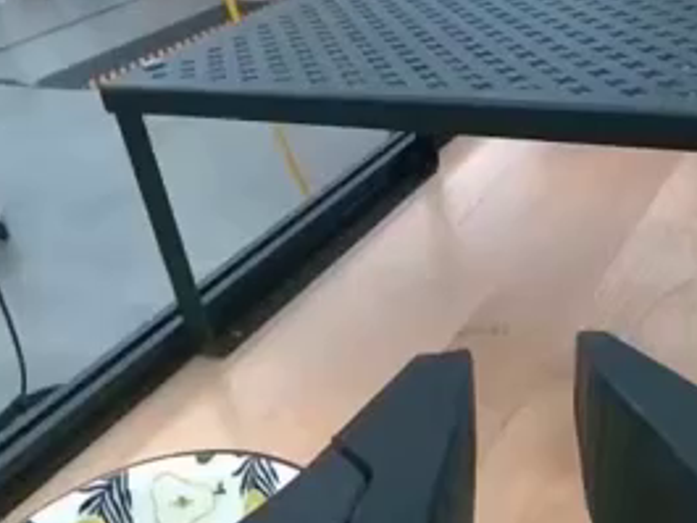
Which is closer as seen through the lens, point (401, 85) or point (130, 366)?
point (401, 85)

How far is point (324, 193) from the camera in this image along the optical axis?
19.72 inches

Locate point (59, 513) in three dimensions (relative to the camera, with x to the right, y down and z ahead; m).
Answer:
(-0.083, 0.073, 0.260)

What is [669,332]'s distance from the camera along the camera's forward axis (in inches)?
13.75

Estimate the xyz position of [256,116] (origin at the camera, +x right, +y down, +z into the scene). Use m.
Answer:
(-0.032, -0.051, 0.302)

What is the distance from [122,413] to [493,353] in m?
0.163

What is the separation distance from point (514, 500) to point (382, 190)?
0.262 meters

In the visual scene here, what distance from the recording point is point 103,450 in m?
0.368

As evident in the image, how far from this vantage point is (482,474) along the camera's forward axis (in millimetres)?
307

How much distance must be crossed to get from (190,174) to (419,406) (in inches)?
89.99

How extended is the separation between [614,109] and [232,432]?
213mm

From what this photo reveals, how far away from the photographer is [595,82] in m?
0.242

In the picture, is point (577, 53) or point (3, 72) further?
point (3, 72)

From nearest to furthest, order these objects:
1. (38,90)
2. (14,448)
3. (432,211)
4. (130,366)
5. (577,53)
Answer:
(577,53) < (14,448) < (130,366) < (432,211) < (38,90)

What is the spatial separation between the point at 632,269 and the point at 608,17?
142 mm

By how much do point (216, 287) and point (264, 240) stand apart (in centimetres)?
5.0

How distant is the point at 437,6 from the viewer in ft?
1.160

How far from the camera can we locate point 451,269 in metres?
0.433

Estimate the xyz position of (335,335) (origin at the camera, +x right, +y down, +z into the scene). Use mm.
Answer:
(-5, 34, 406)

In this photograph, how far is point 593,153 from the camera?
513 millimetres

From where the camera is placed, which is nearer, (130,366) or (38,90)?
(130,366)

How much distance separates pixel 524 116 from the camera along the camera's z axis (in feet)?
0.791

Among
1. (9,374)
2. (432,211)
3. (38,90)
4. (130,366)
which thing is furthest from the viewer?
(38,90)
